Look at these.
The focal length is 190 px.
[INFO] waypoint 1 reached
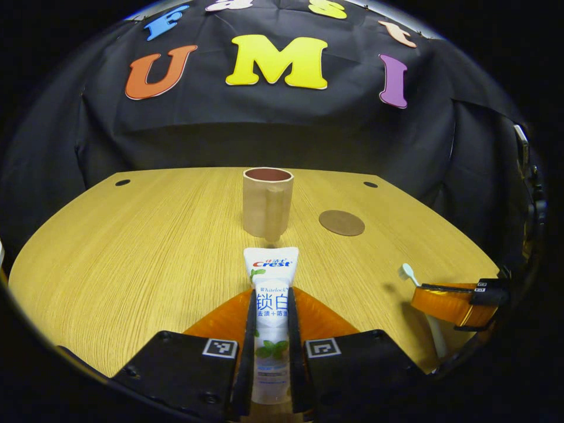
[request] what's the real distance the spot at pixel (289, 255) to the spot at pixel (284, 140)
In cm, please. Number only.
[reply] 48.8
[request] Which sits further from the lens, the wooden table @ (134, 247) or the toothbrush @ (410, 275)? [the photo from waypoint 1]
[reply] wooden table
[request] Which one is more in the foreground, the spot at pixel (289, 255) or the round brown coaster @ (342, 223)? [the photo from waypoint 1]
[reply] spot at pixel (289, 255)
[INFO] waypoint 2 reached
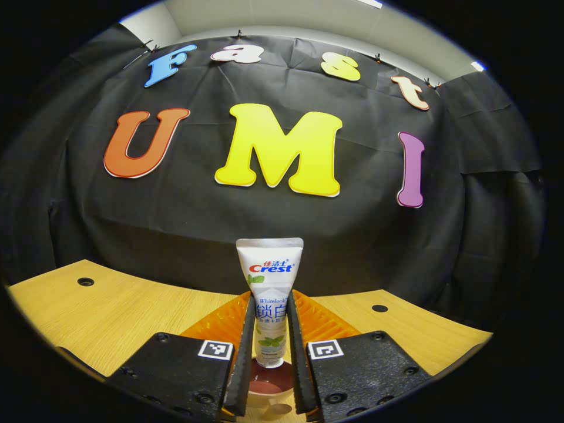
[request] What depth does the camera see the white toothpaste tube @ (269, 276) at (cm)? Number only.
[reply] 12.0
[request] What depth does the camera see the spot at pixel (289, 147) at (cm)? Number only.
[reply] 47.8
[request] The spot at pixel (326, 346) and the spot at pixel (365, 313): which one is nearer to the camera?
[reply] spot at pixel (326, 346)
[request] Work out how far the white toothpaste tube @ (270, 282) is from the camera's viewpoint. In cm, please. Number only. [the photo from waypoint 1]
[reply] 14.0
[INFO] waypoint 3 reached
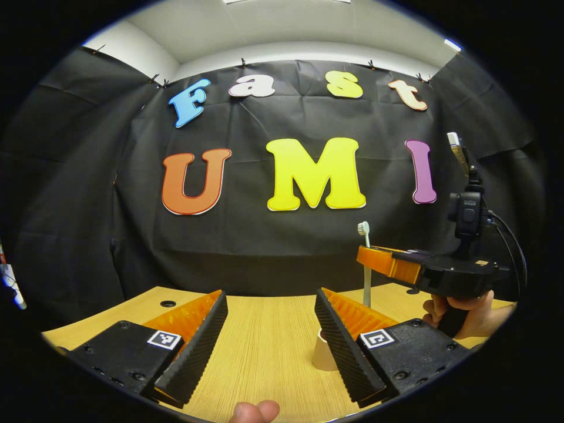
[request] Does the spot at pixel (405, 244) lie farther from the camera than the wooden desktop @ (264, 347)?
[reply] Yes.
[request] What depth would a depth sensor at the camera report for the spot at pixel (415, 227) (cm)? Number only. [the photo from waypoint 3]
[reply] 58.5
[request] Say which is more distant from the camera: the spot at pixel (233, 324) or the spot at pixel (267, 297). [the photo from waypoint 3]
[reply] spot at pixel (267, 297)
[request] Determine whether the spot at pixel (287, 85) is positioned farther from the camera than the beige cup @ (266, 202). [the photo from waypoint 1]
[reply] Yes.
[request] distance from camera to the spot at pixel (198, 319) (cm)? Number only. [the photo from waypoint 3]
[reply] 8.8
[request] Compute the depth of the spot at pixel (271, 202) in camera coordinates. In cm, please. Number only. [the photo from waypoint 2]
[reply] 44.7
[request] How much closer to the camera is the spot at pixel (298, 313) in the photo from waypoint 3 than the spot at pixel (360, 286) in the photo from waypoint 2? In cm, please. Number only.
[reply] 7.8
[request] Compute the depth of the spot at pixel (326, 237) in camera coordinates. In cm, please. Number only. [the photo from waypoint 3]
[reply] 56.3
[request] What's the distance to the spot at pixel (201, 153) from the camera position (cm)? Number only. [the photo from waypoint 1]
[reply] 53.5
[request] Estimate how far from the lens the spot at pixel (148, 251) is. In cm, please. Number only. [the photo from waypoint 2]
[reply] 37.8
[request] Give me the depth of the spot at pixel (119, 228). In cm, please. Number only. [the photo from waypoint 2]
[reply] 36.1
